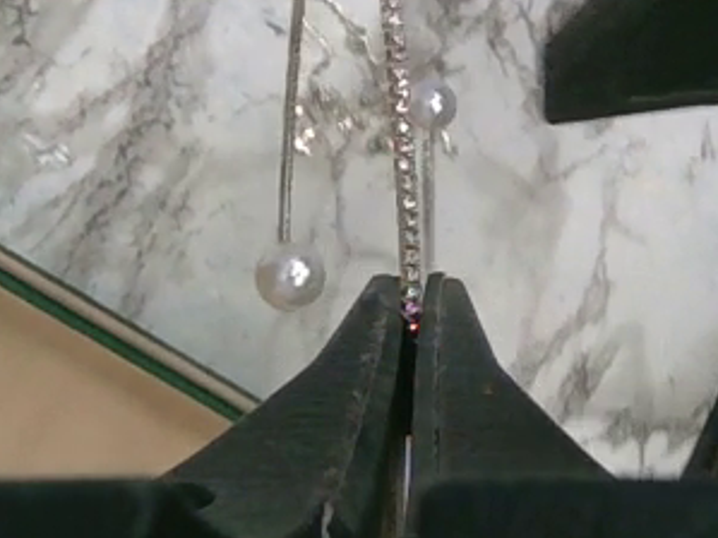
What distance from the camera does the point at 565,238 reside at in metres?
0.440

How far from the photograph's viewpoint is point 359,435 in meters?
0.091

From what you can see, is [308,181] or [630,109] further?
[308,181]

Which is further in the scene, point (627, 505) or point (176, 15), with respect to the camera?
point (176, 15)

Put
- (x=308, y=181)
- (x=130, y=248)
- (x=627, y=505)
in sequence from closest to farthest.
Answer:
(x=627, y=505) → (x=130, y=248) → (x=308, y=181)

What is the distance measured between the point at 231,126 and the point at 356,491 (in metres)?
0.321

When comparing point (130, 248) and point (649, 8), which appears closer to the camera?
point (649, 8)

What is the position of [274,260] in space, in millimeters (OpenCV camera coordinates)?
(-29, -4, 380)

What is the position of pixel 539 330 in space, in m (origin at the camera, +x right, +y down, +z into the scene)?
(0.074, 0.025, 0.426)

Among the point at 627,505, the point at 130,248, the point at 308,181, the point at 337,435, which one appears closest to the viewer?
the point at 627,505

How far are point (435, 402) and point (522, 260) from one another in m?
0.338

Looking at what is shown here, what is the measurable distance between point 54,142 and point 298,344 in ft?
0.360

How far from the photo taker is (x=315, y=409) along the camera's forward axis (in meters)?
0.097

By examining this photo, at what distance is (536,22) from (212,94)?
0.158 meters

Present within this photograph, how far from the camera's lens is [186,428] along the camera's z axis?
31.4 centimetres

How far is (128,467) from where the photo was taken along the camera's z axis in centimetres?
31.0

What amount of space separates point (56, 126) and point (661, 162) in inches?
10.45

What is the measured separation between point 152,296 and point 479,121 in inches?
6.11

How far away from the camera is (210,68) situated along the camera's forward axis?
15.36 inches

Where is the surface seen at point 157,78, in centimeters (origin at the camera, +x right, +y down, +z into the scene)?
(-7.2, -7.0, 38.2)

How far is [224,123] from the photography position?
389 mm

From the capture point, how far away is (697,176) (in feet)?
1.569

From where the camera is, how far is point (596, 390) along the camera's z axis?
1.417 feet
